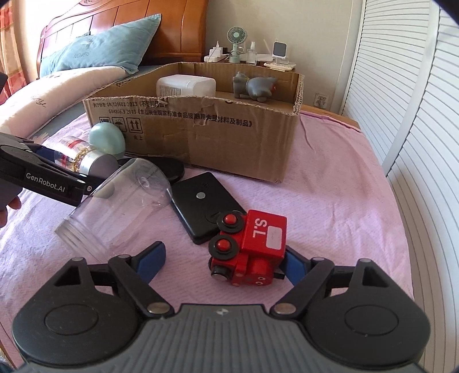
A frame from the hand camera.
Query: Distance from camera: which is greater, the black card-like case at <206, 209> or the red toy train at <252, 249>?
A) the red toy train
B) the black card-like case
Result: B) the black card-like case
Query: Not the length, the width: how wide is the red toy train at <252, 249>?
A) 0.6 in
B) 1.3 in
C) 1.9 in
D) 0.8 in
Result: C) 1.9 in
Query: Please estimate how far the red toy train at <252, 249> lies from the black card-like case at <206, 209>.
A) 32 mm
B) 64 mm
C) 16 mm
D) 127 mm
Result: B) 64 mm
